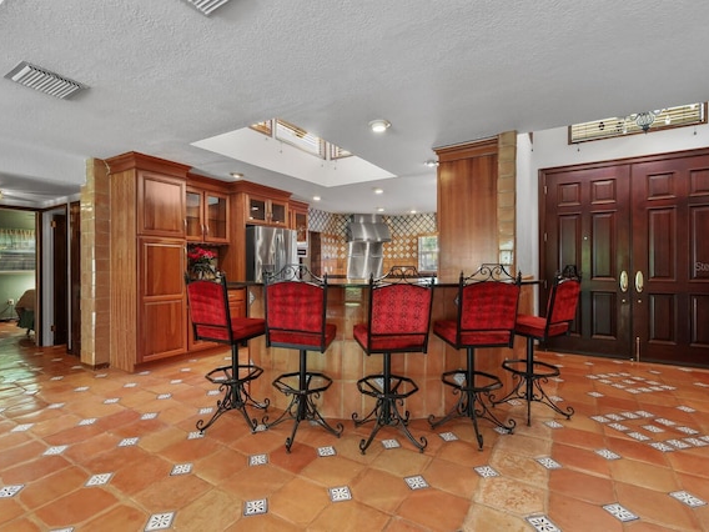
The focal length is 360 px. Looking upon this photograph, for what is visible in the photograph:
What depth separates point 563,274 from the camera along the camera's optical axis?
400 cm

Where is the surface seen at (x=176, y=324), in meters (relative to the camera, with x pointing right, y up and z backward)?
(-2.12, -0.69, -4.23)

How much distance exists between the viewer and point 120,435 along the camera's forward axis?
2.42 m

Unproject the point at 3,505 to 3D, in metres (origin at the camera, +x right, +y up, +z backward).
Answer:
(-1.71, -1.16, -1.70)

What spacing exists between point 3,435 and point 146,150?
2.70 meters

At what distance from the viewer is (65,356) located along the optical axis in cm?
459

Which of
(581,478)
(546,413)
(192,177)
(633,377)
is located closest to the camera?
(581,478)

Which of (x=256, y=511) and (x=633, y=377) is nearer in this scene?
(x=256, y=511)

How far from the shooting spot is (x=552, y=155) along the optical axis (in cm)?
473

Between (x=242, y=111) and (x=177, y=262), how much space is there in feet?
7.31

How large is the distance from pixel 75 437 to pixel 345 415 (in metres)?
1.85

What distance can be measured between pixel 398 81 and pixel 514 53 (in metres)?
0.69

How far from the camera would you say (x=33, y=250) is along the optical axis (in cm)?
790

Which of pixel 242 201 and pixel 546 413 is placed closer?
pixel 546 413

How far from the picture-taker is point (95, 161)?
3947 millimetres

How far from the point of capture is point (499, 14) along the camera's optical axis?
1751 mm

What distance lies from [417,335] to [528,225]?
2.24 meters

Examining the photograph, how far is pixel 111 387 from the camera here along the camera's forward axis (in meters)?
3.39

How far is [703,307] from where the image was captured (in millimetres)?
4064

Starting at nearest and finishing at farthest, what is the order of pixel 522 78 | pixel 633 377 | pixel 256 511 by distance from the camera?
pixel 256 511, pixel 522 78, pixel 633 377

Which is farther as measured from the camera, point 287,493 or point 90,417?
point 90,417

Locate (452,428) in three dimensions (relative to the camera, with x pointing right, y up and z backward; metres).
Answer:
(0.69, -1.15, -2.57)

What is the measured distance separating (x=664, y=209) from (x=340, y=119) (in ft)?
12.8
